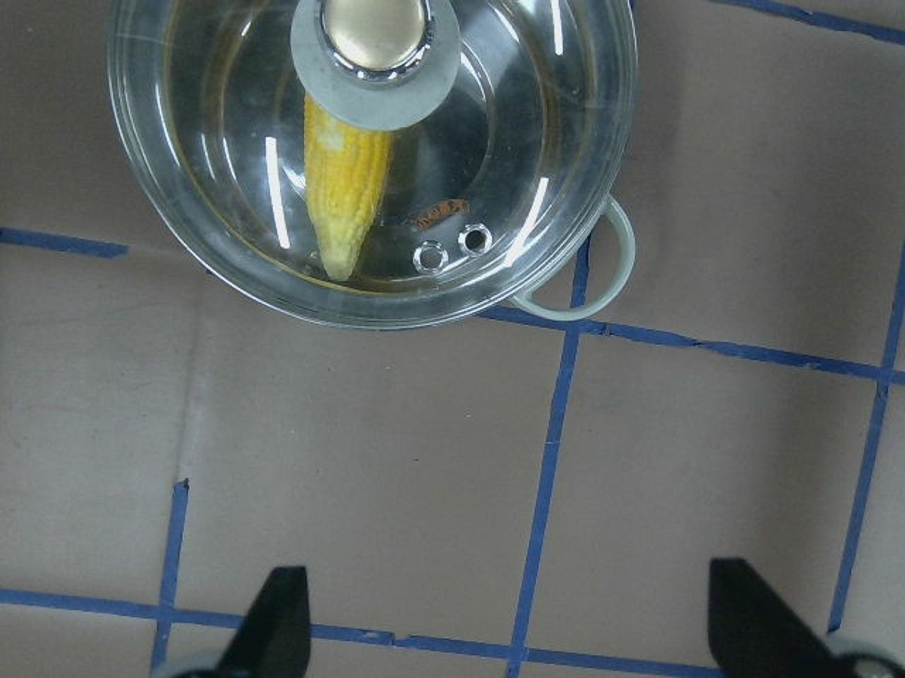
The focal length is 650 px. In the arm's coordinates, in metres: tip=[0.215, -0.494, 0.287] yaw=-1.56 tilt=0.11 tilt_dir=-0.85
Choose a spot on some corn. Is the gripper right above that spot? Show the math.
Corn: pixel (347, 158)
Where the gripper would land: (438, 416)
Error right in the picture: about -0.051 m
Error up in the picture: about 0.152 m
Picture right, in the arm's axes = (cos(yaw), sin(yaw)) = (cos(-1.56), sin(-1.56)) = (0.011, -1.000)
Picture up, in the arm's axes = (-sin(yaw), cos(yaw)) = (1.000, 0.011)
Move = error right * picture right + error up * picture up = -0.051 * (0.011, -1.000) + 0.152 * (1.000, 0.011) = (0.151, 0.053) m
Target = tip + move = (0.215, -0.494) + (0.151, 0.053) = (0.366, -0.441) m
Length of the move = sqrt(0.151^2 + 0.053^2) = 0.160 m
Lined up (within 0.02 m)? 0.160 >= 0.02, so no
